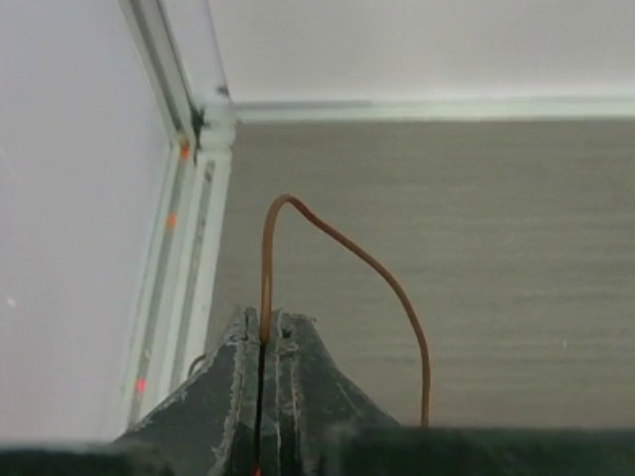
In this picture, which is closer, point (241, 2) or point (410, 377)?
point (410, 377)

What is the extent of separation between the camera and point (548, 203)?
0.62 metres

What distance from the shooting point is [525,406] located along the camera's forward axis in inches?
20.63

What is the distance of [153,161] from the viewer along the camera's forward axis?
2.171ft

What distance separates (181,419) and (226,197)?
566 millimetres

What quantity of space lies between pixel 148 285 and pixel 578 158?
403 mm

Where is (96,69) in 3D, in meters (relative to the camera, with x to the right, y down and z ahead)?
(-0.169, -0.129, 0.529)

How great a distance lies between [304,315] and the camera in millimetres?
575

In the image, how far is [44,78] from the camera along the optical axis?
448mm

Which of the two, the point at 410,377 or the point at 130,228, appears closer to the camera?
the point at 410,377

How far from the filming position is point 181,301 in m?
0.60

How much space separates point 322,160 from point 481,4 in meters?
0.19

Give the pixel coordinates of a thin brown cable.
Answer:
[390, 280]

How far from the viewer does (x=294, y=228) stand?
62.1 cm

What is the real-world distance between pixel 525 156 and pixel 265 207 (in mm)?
240

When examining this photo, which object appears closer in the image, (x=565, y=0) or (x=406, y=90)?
(x=565, y=0)

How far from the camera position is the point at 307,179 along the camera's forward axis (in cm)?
65.0

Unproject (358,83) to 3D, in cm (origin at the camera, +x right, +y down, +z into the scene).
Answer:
(3.9, -15.0, 68.5)
